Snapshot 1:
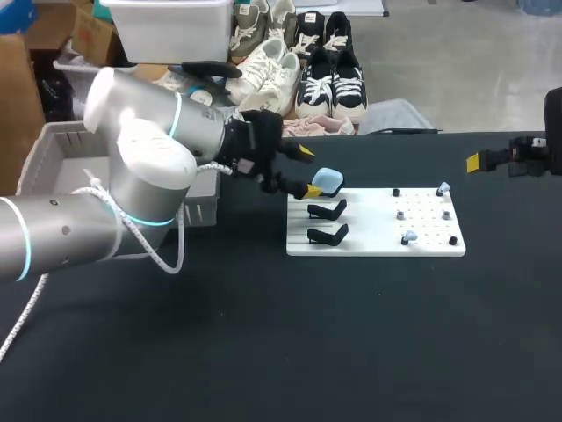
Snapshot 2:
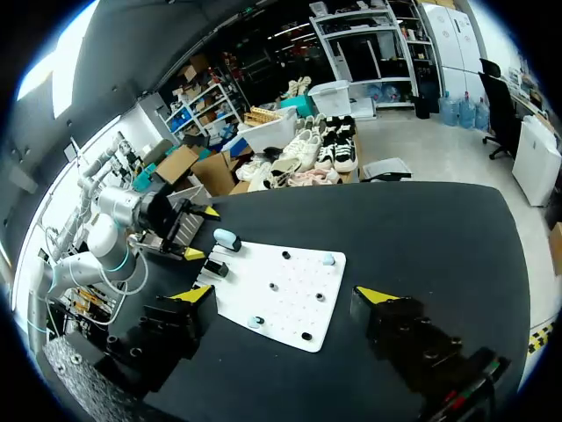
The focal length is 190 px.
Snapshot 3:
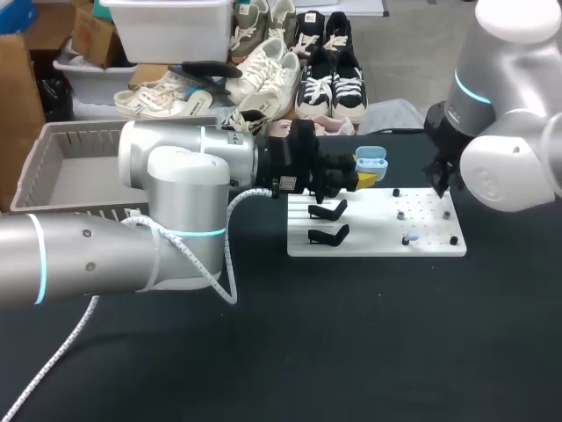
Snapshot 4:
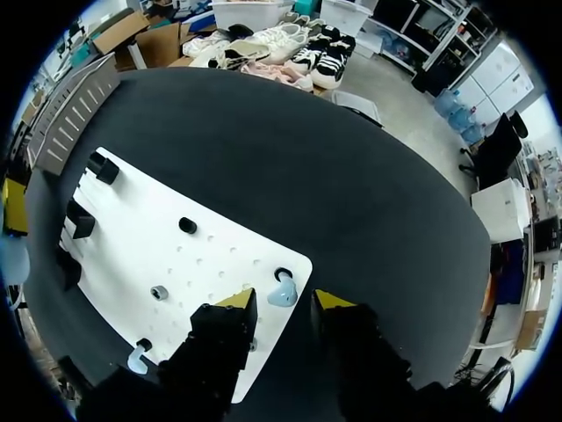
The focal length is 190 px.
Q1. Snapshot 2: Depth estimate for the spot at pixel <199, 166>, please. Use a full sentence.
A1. The estimated depth of the spot at pixel <199, 166> from the camera is 1.63 metres.

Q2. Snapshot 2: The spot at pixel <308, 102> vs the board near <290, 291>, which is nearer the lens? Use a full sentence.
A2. Comparing the spot at pixel <308, 102> and the board near <290, 291>, the smaller distance from the camera belongs to the board near <290, 291>.

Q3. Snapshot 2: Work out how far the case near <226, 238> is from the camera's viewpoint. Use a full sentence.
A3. The distance between the camera and the case near <226, 238> comes out to 0.34 metres.

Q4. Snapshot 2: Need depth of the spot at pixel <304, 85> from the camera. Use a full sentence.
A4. Measured from the camera, the spot at pixel <304, 85> is 1.26 metres away.

